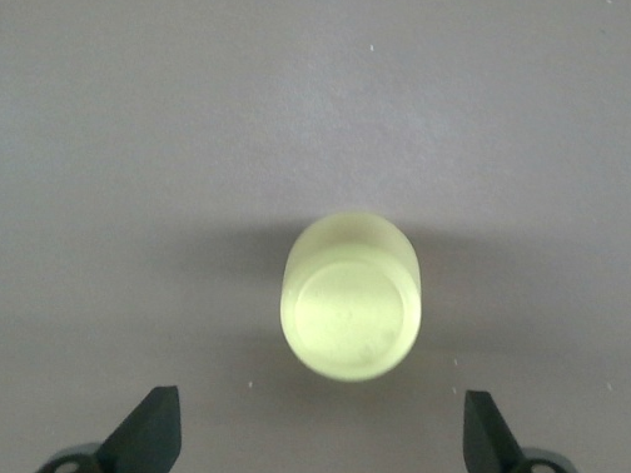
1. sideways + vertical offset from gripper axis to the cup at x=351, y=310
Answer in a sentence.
Correction is 0.8 centimeters right and 2.3 centimeters up.
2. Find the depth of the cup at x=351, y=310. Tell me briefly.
Depth: 18.9 centimeters.
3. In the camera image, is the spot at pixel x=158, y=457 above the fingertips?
No.
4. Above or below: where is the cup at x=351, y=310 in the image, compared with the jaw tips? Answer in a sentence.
The cup at x=351, y=310 appears above the jaw tips in the image.
